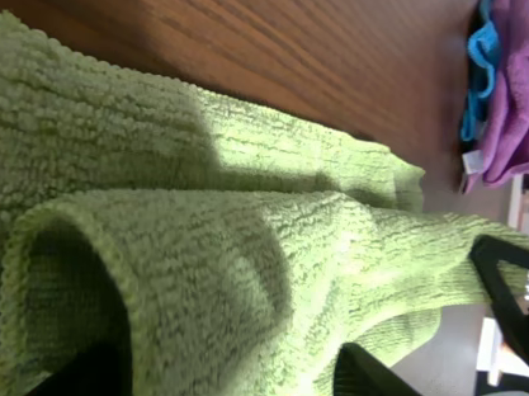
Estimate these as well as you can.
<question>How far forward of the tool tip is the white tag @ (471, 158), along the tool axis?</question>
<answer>~0.331 m</answer>
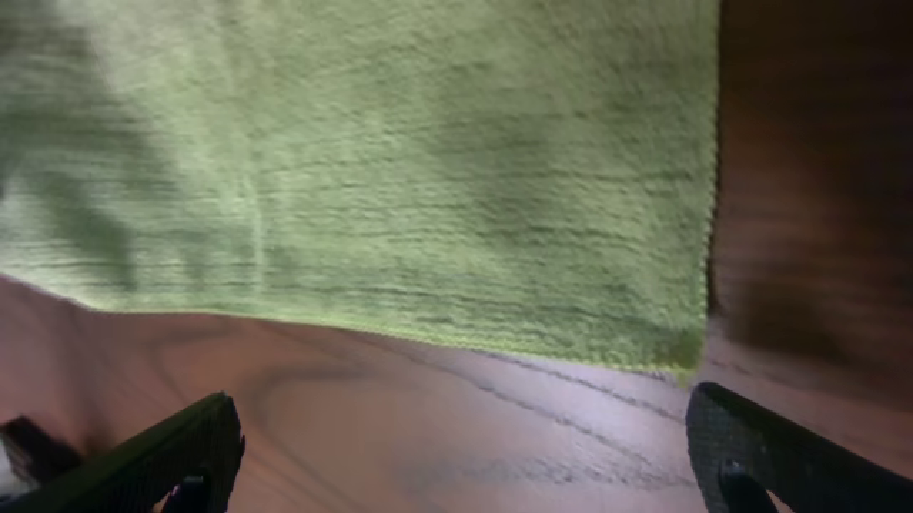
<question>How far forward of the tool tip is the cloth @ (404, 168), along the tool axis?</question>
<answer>~0.067 m</answer>
